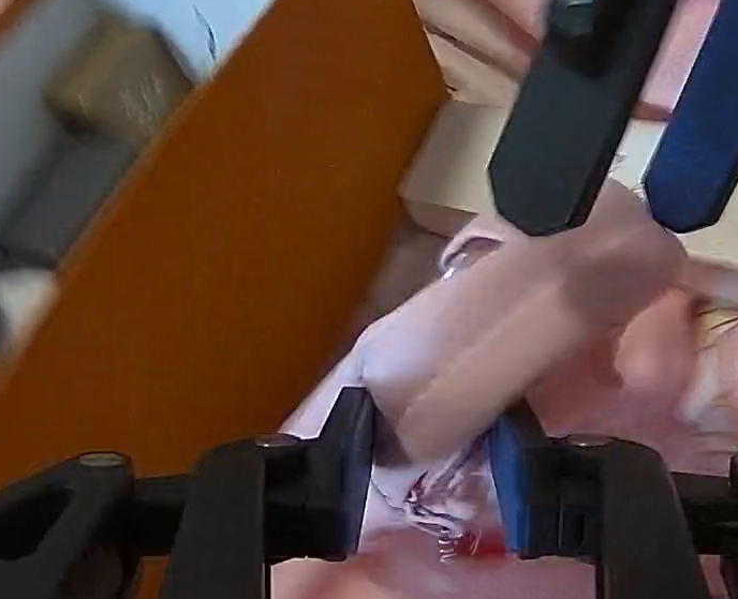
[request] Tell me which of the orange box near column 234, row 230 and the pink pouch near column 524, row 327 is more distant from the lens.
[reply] That's the orange box.
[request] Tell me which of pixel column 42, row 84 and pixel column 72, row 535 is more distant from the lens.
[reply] That's pixel column 42, row 84.
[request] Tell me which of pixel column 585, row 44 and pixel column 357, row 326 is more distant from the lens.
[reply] That's pixel column 357, row 326.
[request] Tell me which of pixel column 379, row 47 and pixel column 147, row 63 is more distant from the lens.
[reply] That's pixel column 147, row 63.
